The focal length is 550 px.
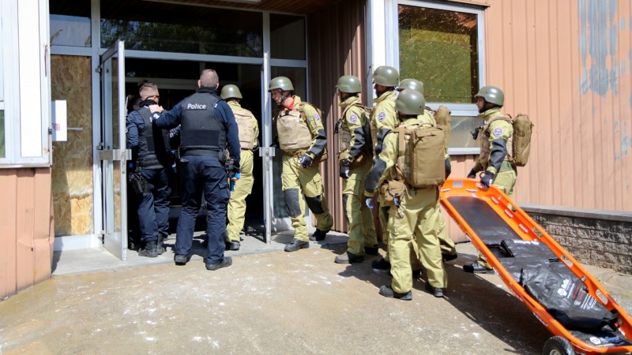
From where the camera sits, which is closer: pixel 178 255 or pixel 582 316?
pixel 582 316

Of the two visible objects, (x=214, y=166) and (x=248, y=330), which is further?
(x=214, y=166)

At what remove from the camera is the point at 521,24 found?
839 centimetres

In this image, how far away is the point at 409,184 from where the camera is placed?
16.4ft

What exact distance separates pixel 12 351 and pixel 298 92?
212 inches

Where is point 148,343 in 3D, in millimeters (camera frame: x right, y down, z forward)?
(-1243, 1231, 4078)

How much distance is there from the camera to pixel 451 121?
303 inches

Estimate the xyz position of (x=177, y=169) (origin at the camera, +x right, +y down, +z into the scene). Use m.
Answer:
(-1.80, -0.11, 7.16)

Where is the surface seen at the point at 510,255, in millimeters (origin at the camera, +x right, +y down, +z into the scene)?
(1678, 671, 4746)

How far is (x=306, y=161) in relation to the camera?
21.4 feet

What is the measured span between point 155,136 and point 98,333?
106 inches

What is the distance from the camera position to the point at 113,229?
6461mm

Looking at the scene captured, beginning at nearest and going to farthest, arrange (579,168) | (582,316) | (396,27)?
(582,316)
(396,27)
(579,168)

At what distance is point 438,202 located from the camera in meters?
5.25

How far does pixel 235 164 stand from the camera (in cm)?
612

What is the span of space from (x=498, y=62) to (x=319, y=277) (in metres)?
4.53

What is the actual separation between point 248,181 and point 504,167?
310 centimetres

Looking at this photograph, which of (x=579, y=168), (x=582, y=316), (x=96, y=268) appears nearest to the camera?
(x=582, y=316)

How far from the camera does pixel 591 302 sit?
13.1ft

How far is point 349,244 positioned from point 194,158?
6.56 ft

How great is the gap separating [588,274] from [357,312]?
187 centimetres

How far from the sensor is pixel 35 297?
5.05 m

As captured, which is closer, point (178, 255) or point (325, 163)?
point (178, 255)
